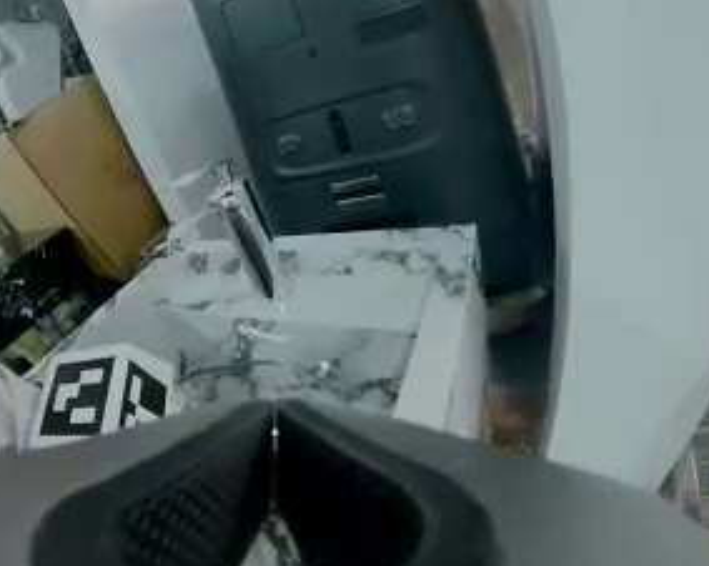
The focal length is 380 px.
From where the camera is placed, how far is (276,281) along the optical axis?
0.428 m

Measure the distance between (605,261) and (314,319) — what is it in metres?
0.298

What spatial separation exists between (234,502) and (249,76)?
0.738 m

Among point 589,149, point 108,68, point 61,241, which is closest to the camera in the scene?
point 589,149

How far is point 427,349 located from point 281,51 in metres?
0.591

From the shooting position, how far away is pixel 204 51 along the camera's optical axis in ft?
2.636

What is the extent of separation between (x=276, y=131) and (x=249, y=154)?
0.352 ft

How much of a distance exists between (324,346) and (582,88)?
341 millimetres

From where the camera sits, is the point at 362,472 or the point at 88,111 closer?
the point at 362,472

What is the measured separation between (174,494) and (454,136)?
2.227ft

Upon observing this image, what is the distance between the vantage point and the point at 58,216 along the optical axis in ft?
2.228

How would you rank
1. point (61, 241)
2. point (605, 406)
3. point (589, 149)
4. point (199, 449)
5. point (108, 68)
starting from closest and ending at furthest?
point (199, 449), point (589, 149), point (605, 406), point (108, 68), point (61, 241)

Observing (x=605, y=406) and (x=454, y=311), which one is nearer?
(x=454, y=311)

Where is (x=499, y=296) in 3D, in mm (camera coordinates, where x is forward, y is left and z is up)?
(850, -324, -35)

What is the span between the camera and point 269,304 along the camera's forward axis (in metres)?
0.434

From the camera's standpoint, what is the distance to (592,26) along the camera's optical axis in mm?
232

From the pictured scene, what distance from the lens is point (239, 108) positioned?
70.9cm

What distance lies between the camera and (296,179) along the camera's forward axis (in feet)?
2.481

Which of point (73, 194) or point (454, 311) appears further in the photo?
point (73, 194)

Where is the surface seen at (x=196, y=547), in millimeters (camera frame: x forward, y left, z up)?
(76, 33, -63)

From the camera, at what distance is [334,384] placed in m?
0.451

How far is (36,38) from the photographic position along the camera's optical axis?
961mm

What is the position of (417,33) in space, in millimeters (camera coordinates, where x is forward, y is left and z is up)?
(540, -118, 399)
